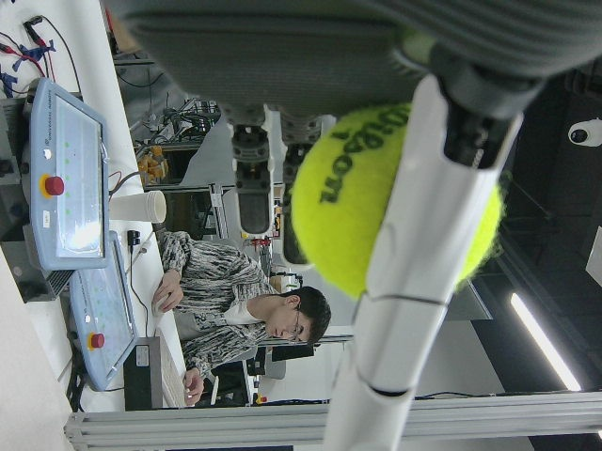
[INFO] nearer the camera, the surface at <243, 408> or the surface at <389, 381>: The surface at <389, 381>.
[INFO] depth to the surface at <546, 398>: 688 millimetres.
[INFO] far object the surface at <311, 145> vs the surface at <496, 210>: The surface at <311, 145>.
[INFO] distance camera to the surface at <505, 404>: 679 millimetres.
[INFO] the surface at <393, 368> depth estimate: 143 millimetres.
